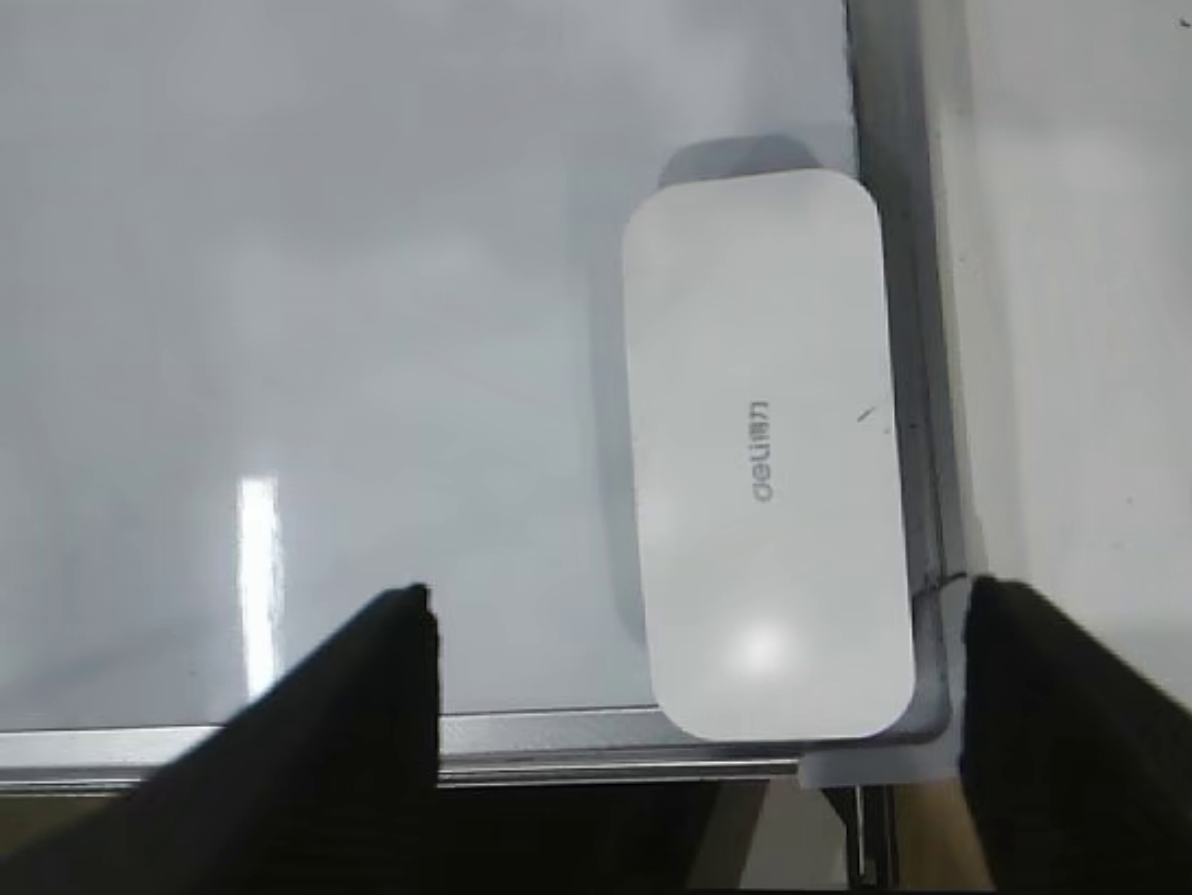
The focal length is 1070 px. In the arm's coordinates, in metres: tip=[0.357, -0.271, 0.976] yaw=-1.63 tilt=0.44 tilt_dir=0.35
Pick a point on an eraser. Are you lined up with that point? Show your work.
Eraser: pixel (766, 489)
Where the gripper would land: (784, 524)
Offset right in the image: about -0.004 m
Offset up in the image: about 0.008 m
Image right, in the arm's axes = (cos(yaw), sin(yaw)) = (cos(-1.63), sin(-1.63)) = (-0.059, -0.998)
Image up, in the arm's axes = (-sin(yaw), cos(yaw)) = (0.998, -0.059)
Move = offset right * image right + offset up * image up = -0.004 * (-0.059, -0.998) + 0.008 * (0.998, -0.059) = (0.008, 0.004) m
Goal = tip + move = (0.357, -0.271) + (0.008, 0.004) = (0.365, -0.267) m
Length of the move = sqrt(0.008^2 + 0.004^2) = 0.009 m
Lined up (within 0.02 m)? 0.009 < 0.02, so yes
